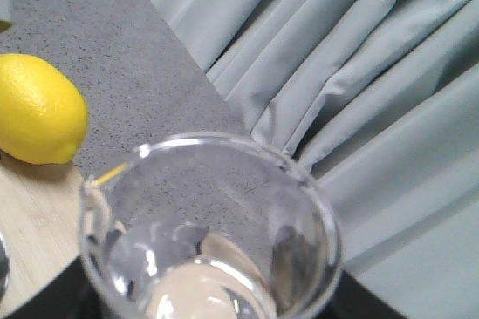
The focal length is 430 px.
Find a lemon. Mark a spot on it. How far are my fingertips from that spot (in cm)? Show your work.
Where the fingertips would meet: at (205, 259), depth ≈ 11.7 cm
Lemon: at (29, 108), depth ≈ 27.2 cm
Ahead = object depth - fingertip depth = 27.2 - 11.7 = 15.5 cm
Right of the fingertips ≈ -11.1 cm
Down from the fingertips ≈ -5.4 cm
Distance = √(ahead² + right² + down²) = √(15.5² + (-11.1)² + (-5.4)²) = 19.8 cm
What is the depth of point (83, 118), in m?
0.296
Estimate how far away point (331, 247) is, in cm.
8.0
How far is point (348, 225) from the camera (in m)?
0.574
